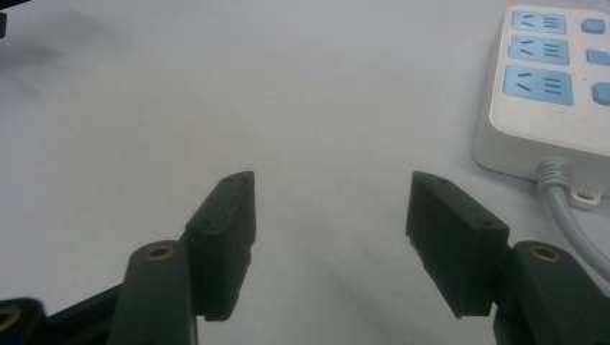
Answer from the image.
Where in the image can you see the strip?
(547, 79)
